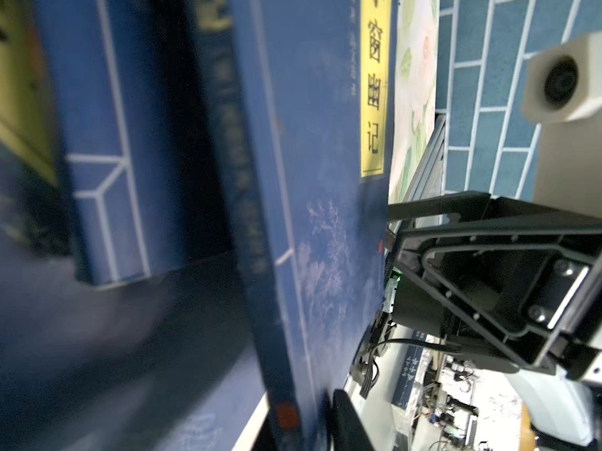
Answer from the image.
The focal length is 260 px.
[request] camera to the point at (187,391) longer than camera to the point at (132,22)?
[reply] Yes
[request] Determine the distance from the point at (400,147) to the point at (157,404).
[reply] 28.0 cm
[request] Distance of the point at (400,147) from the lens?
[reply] 28.0 cm
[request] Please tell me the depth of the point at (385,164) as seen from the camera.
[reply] 13.7 cm
